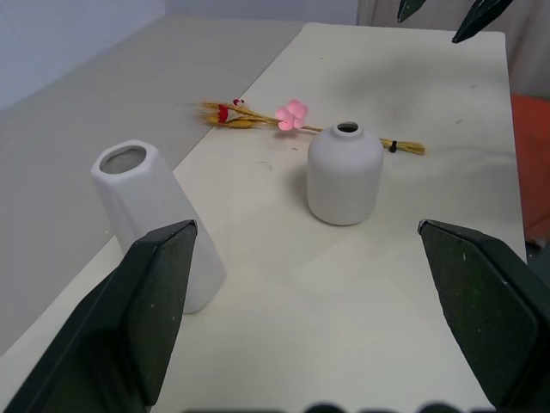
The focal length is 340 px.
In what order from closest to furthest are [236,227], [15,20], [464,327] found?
[464,327], [236,227], [15,20]

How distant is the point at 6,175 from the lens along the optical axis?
424 millimetres

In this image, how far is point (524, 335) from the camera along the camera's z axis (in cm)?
6.1

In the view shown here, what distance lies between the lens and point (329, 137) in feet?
0.927

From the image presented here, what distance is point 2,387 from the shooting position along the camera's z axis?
0.248m

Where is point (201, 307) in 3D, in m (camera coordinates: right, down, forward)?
(-0.060, 0.081, 0.278)

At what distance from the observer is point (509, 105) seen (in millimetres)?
449

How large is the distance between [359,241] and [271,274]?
8.6 cm

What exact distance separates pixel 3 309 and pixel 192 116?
12.53 inches

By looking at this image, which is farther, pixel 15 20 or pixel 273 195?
pixel 15 20

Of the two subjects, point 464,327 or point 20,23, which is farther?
point 20,23

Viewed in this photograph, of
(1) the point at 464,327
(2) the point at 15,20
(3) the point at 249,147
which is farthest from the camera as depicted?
(2) the point at 15,20

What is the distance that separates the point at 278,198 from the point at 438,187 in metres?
0.168

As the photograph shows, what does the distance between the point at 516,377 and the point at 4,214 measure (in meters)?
0.470

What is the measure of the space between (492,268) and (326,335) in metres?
0.202

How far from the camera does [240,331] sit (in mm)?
262

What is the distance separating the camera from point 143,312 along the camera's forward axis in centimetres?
6.5

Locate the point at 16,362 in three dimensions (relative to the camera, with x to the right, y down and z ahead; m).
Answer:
(-0.201, 0.120, 0.260)

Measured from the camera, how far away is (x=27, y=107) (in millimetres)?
558

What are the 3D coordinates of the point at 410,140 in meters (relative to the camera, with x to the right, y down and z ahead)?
(0.164, -0.082, 0.408)

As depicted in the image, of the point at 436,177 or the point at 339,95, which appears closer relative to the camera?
the point at 436,177

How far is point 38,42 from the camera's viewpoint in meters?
0.581

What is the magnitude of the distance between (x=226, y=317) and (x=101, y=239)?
162 millimetres
